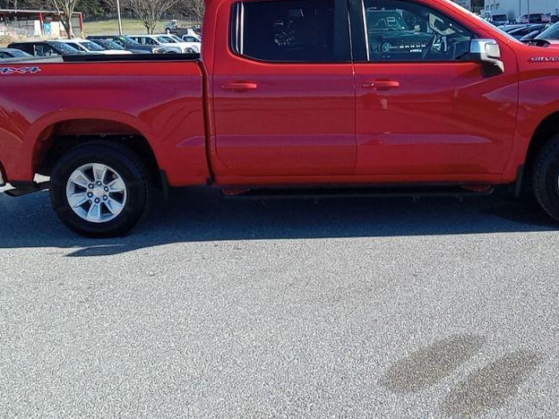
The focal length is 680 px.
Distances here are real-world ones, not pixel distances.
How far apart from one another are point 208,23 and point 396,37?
59.9 inches

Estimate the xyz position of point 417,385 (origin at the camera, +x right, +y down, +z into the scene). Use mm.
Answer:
(681, 861, 3348)

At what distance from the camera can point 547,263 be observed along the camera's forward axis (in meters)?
4.77

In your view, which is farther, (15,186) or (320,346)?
(15,186)

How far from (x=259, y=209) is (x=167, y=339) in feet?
8.94

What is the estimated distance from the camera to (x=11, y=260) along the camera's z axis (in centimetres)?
554

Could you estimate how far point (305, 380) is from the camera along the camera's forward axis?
3470mm

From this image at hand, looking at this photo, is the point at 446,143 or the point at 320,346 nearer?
the point at 320,346

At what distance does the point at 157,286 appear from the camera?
4.81 metres

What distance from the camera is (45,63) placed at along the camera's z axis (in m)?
5.62

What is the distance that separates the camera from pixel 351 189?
18.5 ft

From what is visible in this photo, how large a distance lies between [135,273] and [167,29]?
162 ft

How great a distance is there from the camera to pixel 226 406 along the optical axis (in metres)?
3.29

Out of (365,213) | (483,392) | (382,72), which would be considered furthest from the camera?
(365,213)

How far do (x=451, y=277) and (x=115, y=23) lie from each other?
8083 centimetres

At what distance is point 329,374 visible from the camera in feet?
11.5

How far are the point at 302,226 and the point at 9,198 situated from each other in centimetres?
347

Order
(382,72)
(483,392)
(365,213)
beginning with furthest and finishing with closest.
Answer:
1. (365,213)
2. (382,72)
3. (483,392)

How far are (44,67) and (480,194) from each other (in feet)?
12.2

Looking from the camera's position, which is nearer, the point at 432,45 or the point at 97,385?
the point at 97,385

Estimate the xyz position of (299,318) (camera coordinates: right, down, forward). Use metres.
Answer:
(0.13, 0.66, 4.17)

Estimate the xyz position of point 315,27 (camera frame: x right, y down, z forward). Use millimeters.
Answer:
(291, -1468, 5356)

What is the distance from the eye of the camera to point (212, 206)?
6797 millimetres
